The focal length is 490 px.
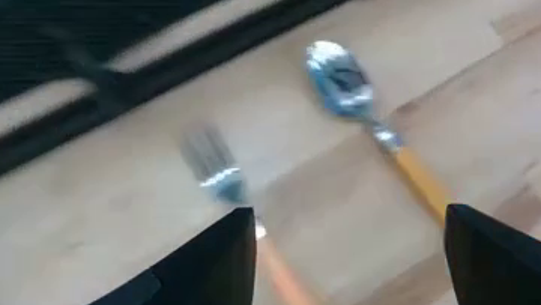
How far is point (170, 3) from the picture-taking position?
685 mm

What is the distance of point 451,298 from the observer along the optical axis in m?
0.337

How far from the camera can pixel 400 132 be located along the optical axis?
36.7 centimetres

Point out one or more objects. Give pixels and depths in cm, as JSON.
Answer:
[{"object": "spoon", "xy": [379, 134], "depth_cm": 36.3}]

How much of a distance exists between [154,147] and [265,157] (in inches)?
3.13

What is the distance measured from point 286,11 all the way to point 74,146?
0.184m

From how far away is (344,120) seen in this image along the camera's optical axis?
366 millimetres

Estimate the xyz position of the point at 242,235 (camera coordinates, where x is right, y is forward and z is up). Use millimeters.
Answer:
(-5, 91, -15)

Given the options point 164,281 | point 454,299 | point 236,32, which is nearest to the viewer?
point 164,281

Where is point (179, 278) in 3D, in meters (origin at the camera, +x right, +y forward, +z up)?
(-0.013, 0.072, -0.018)

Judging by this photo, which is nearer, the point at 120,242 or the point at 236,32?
the point at 120,242

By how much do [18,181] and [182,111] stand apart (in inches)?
4.70

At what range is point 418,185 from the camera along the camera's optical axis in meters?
0.350

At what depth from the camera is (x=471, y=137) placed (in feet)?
1.210

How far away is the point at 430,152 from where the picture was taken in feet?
1.194

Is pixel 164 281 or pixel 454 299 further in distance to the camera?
pixel 454 299

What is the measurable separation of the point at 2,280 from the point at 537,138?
1.307ft

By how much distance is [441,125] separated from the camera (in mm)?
370
